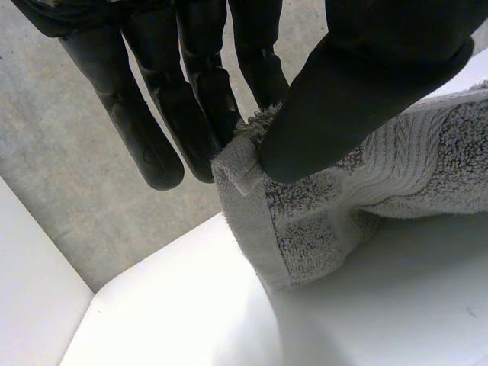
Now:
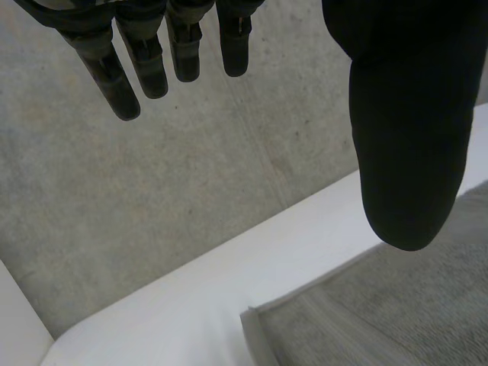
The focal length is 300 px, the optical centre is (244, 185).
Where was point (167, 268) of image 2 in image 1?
[194, 222]
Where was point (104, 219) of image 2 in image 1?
[128, 176]
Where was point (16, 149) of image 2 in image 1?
[35, 110]
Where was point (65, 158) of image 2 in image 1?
[83, 117]
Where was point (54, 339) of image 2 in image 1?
[94, 293]
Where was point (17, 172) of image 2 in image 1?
[38, 134]
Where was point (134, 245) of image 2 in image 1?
[160, 201]
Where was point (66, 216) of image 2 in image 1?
[91, 175]
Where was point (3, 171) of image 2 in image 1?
[25, 133]
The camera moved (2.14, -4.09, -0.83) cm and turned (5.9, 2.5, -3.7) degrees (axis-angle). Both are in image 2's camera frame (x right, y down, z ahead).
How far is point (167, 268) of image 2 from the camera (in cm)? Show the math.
Same point in image 1: (194, 222)
Lens distortion: small
Without the rotation = (194, 222) rotated by (-5.9, -2.5, 3.7) degrees = (176, 250)
Disparity in y = 250 − 268 = -18 px
Pixels from centre = 250 − 185 = 65 px
Depth = (focal length × move down − pixels from centre × move ahead) / disparity = (300 × (-4.09) − 65 × (-0.83)) / (-18) = (-1227 − (-53.95)) / (-18) = -1173.05 / (-18) = 65.2 cm
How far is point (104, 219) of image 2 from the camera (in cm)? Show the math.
Same point in image 1: (128, 176)
Lens distortion: small
Without the rotation = (128, 176) rotated by (-5.9, -2.5, 3.7) degrees = (112, 199)
Disparity in y = 199 − 219 = -20 px
Pixels from centre = 199 − 185 = 14 px
Depth = (focal length × move down − pixels from centre × move ahead) / disparity = (300 × (-4.09) − 14 × (-0.83)) / (-20) = (-1227 − (-11.62)) / (-20) = -1215.38 / (-20) = 60.8 cm
